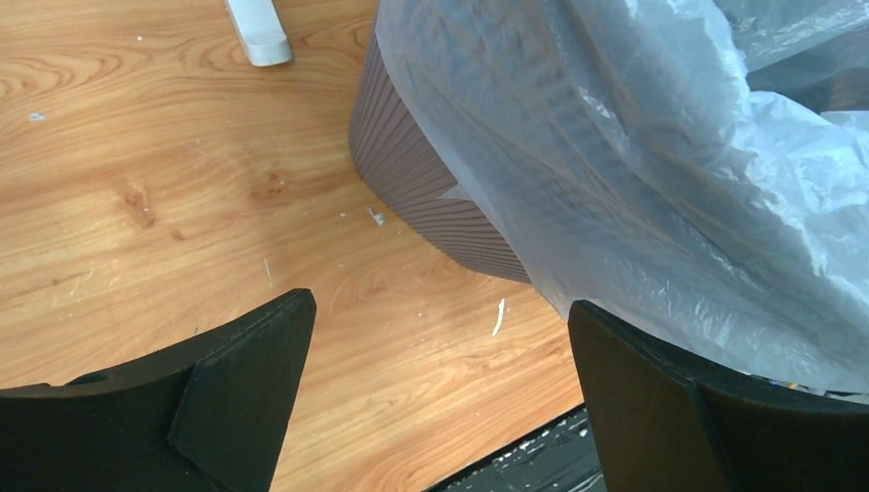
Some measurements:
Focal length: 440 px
Query: How far must the fingertips go to be at the trash bag @ (668, 187)?
a. 0.05m b. 0.08m
Result: b
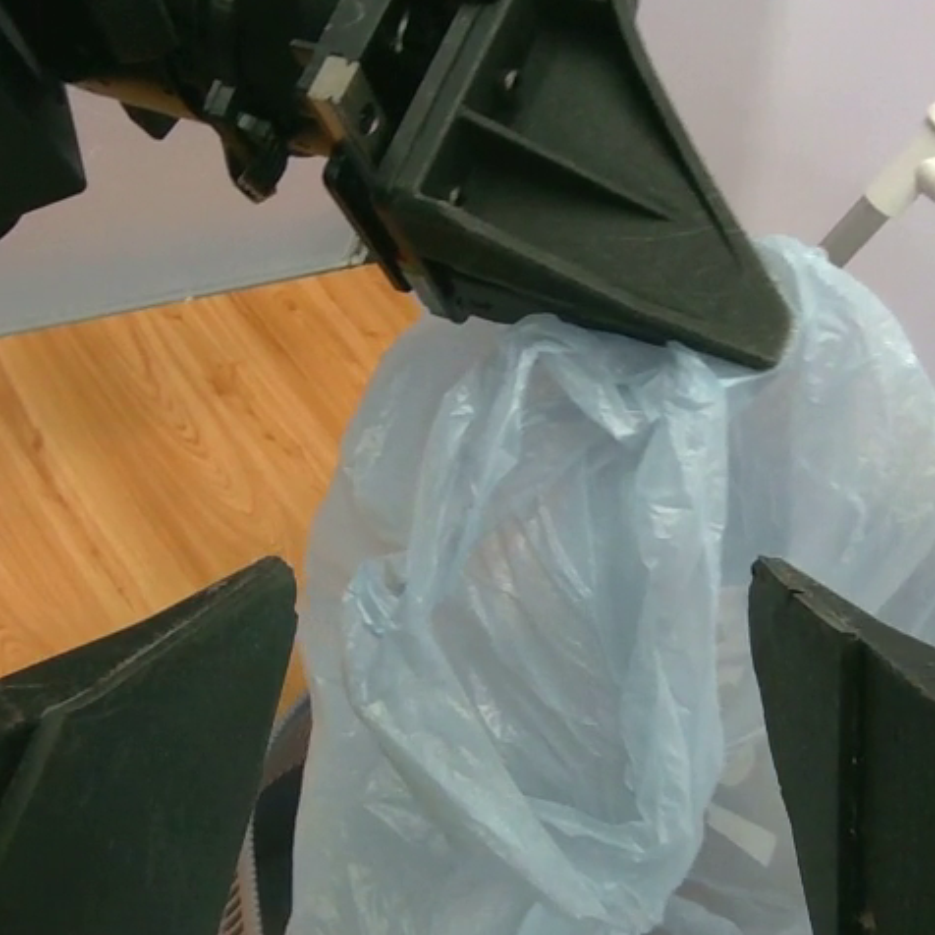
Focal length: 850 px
Query: How far must the fingertips go to be at the trash bag @ (582, 468)?
a. 0.03m b. 0.06m c. 0.10m
Result: a
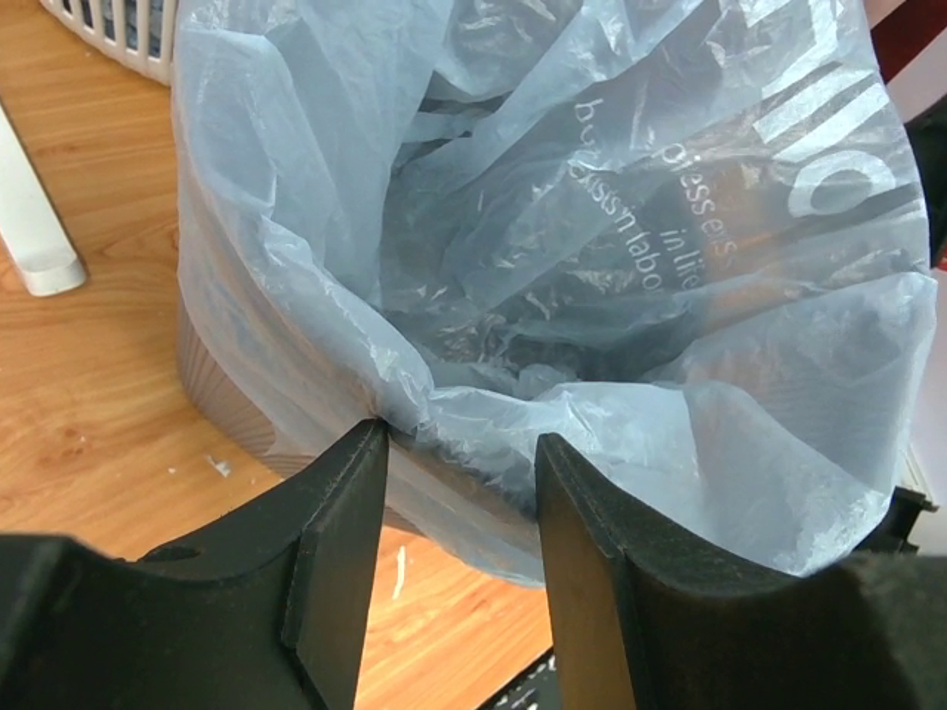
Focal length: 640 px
Query: How far must the fingertips go to be at the trash bag @ (554, 210)?
a. 0.15m b. 0.34m c. 0.73m d. 0.07m
Result: a
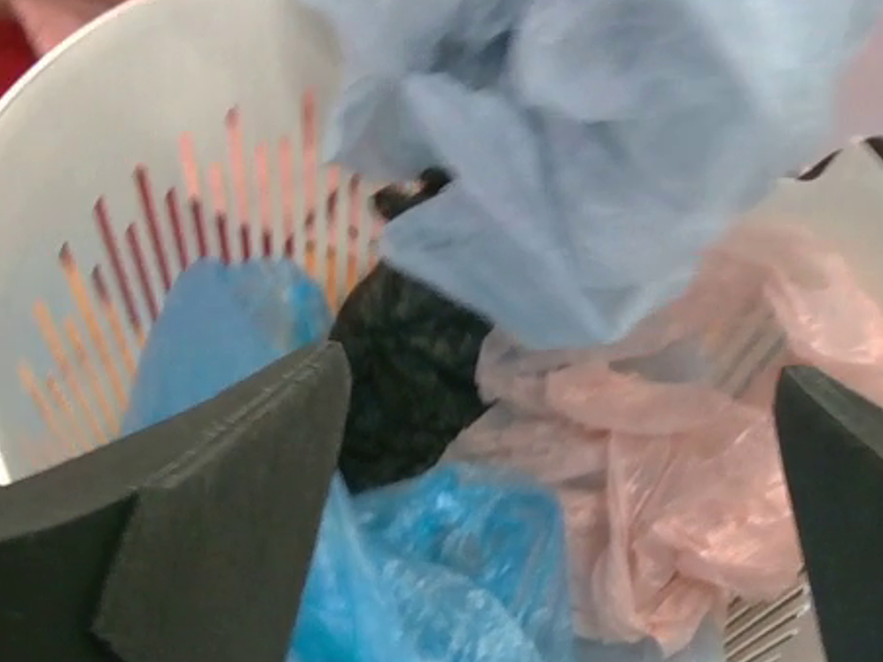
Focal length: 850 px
Query: How far must the fingertips go to be at the pink bag @ (630, 422)?
a. 1.02m b. 0.24m c. 2.10m d. 0.49m
Result: b
